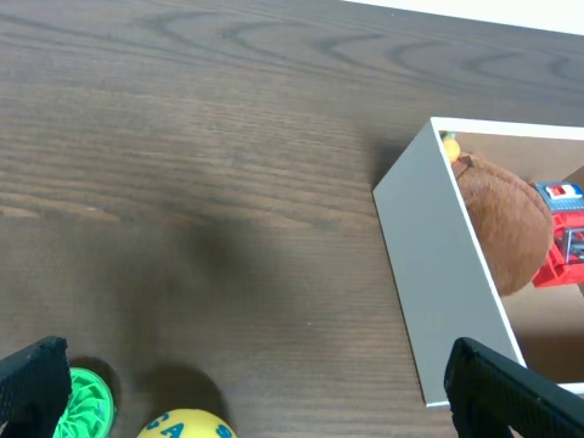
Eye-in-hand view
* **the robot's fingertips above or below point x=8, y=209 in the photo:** below
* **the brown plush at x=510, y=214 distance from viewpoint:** 0.274 m
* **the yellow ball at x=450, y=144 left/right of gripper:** right
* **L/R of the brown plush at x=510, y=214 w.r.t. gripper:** right
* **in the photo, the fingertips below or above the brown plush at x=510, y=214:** below
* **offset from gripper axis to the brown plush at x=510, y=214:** right 0.180 m; down 0.045 m
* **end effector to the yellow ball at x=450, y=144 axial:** 0.222 m
